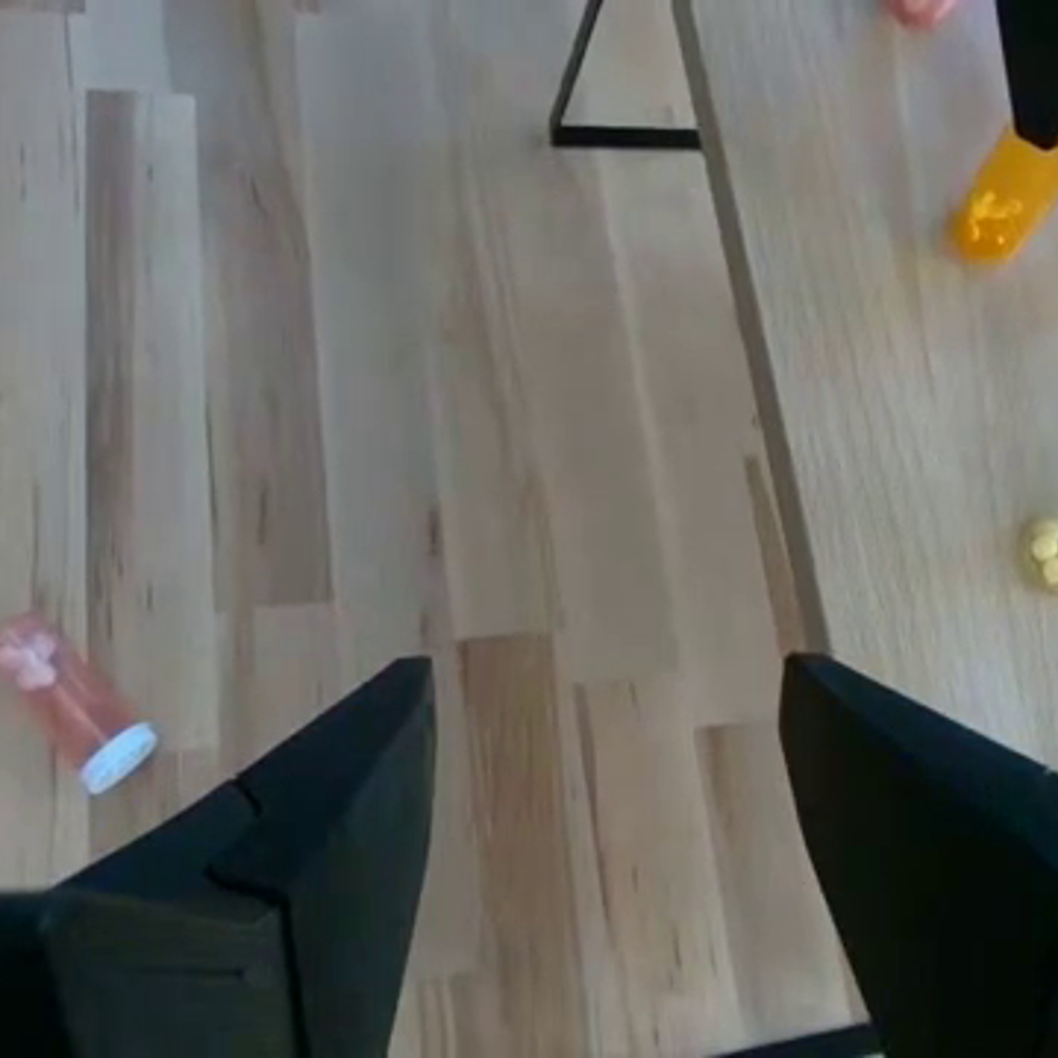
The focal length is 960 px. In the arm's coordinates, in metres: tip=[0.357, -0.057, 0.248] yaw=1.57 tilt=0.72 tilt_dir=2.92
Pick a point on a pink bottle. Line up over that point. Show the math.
Pink bottle: at (98, 736)
Where the gripper would land: (422, 811)
Error right in the picture ≈ -0.114 m
Error up in the picture ≈ 0.023 m
Picture right, in the arm's axes = (cos(yaw), sin(yaw)) = (cos(1.57), sin(1.57)) = (0.001, 1.000)
Picture up, in the arm's axes = (-sin(yaw), cos(yaw)) = (-1.000, 0.001)
Move = error right × picture right + error up × picture up = -0.114 × (0.001, 1.000) + 0.023 × (-1.000, 0.001) = (-0.023, -0.114) m
Goal = tip + move = (0.357, -0.057) + (-0.023, -0.114) = (0.334, -0.171) m
Length of the move = √((-0.023)² + (-0.114)²) = 0.116 m
Lined up already (within 0.02 m)? 0.116 ≥ 0.02, so no
